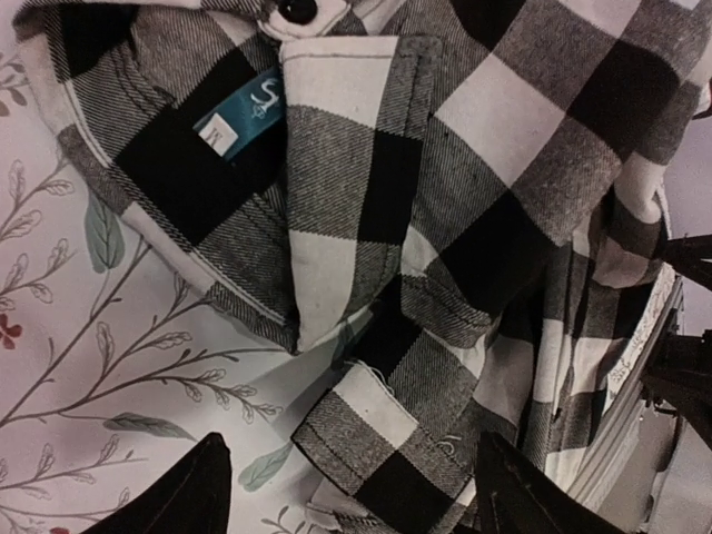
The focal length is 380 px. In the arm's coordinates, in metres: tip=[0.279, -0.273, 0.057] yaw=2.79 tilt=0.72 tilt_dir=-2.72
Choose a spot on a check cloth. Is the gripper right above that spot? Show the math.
Check cloth: at (458, 175)
Going straight down, the gripper lands at: (302, 417)
Gap right in the picture ~ 0.047 m
Gap up in the picture ~ 0.083 m
Picture right, in the arm's axes = (cos(yaw), sin(yaw)) = (cos(2.79), sin(2.79)) = (-0.939, 0.344)
Picture up, in the arm's axes = (-sin(yaw), cos(yaw)) = (-0.344, -0.939)
Move = gap right * picture right + gap up * picture up = 0.047 * (-0.939, 0.344) + 0.083 * (-0.344, -0.939) = (-0.073, -0.062) m
Target = tip + move = (0.279, -0.273) + (-0.073, -0.062) = (0.206, -0.335) m
Distance to move = sqrt((-0.073)**2 + (-0.062)**2) = 0.096 m
Lined up (within 0.02 m)? 0.096 >= 0.02, so no
